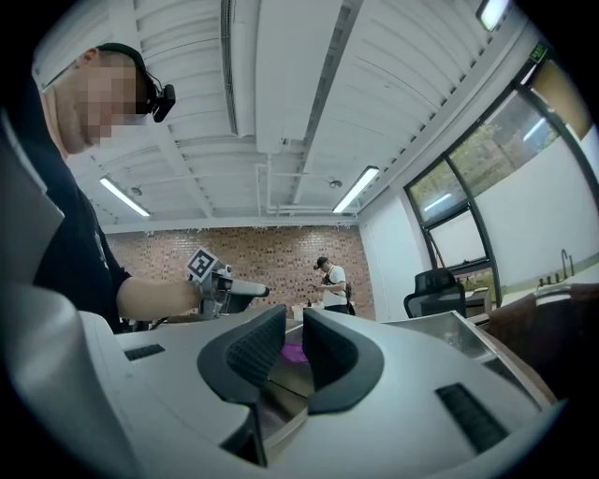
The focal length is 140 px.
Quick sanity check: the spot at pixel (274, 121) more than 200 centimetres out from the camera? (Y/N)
N

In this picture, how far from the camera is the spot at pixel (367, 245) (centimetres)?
about 295.8 centimetres

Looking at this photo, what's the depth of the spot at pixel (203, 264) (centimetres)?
about 28.4 centimetres

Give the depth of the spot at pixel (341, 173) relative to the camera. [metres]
about 2.189 metres

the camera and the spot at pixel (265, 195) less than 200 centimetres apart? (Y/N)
N

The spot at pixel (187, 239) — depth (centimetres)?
about 263.5 centimetres

